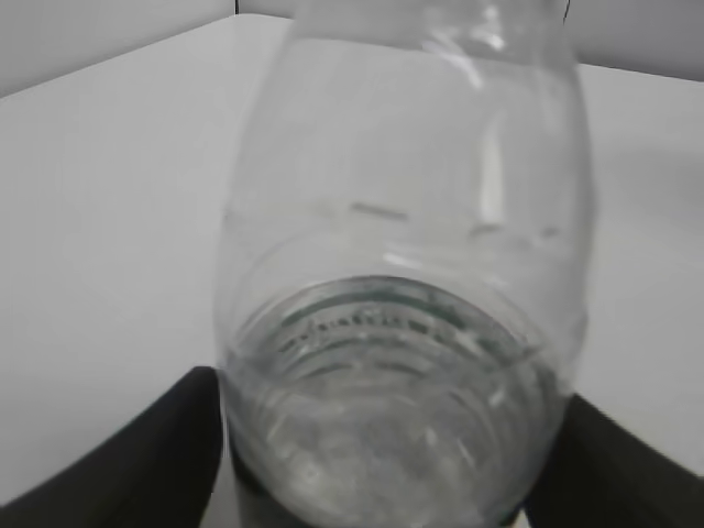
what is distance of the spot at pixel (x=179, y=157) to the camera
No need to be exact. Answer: Approx. 347 mm.
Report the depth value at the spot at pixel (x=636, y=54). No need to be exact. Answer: Approx. 598 mm.
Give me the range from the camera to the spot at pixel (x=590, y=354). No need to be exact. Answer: Approx. 230 mm.
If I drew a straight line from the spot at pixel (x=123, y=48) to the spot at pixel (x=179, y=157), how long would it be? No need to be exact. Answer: Approx. 229 mm.
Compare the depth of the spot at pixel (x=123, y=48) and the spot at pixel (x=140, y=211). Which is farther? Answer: The spot at pixel (x=123, y=48).
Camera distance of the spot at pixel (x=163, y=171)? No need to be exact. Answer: Approx. 330 mm.
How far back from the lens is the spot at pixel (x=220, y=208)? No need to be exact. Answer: Approx. 308 mm.
